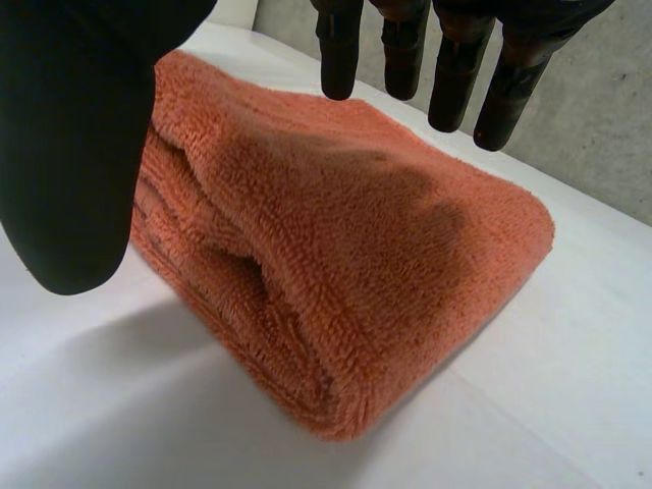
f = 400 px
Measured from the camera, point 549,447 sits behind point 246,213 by 1.2 inches.
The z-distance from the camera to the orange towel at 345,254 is 5.0 inches.
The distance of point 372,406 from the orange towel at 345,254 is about 1.8 inches.
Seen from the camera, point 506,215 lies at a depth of 8.1 inches.
